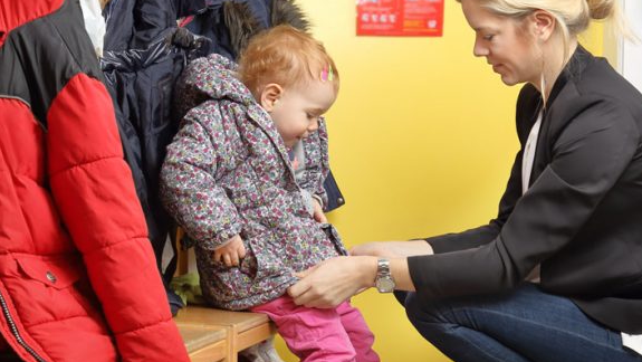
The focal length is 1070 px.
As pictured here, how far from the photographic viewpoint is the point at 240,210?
89.5 inches

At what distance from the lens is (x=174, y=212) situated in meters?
2.18

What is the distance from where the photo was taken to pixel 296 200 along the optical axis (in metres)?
2.36

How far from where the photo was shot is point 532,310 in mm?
2291

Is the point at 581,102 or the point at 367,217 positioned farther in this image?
the point at 367,217

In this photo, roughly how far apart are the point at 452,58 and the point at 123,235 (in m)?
1.84

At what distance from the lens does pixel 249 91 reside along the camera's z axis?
2.35 metres

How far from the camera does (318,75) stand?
2400mm

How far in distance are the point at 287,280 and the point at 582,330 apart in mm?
619

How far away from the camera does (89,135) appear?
61.7 inches

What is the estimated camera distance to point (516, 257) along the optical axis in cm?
221

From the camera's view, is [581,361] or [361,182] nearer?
[581,361]

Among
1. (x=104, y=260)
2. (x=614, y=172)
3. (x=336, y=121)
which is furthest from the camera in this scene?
(x=336, y=121)

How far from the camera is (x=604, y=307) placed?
2.27 meters

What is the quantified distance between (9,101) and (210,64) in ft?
2.59

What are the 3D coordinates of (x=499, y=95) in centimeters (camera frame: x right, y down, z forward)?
(53, -25, 324)

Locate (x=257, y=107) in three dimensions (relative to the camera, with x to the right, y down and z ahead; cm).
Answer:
(-14, -16, 229)

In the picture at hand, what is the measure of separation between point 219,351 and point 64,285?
1.58ft

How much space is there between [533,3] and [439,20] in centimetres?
97

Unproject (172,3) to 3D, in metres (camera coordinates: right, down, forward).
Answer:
(-0.36, -0.43, 2.61)

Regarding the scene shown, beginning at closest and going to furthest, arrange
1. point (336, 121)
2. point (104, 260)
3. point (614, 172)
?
point (104, 260), point (614, 172), point (336, 121)

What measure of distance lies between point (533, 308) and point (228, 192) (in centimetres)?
69

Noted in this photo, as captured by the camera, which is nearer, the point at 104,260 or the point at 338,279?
the point at 104,260
